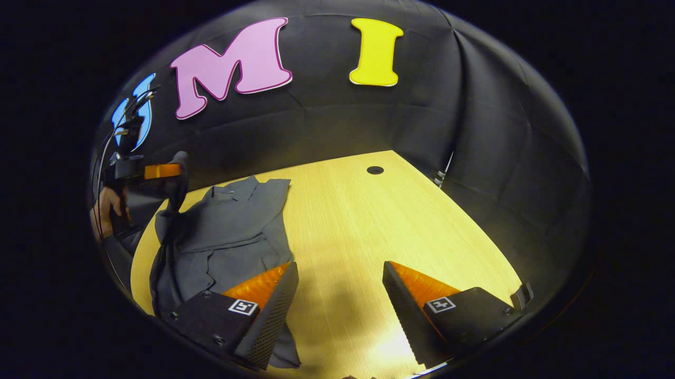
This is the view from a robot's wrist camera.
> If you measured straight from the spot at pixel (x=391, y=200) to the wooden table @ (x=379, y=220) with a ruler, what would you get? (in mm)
About 84 millimeters.
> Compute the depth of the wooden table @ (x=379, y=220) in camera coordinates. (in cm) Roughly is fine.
Looks like 35 centimeters.
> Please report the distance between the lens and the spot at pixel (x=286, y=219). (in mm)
Close to 385 millimeters.
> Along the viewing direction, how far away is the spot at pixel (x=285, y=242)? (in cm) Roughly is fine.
Roughly 31 centimeters from the viewpoint.
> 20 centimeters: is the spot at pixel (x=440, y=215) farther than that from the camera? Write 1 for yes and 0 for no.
1
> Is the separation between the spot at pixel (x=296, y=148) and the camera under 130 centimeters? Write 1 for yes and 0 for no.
1
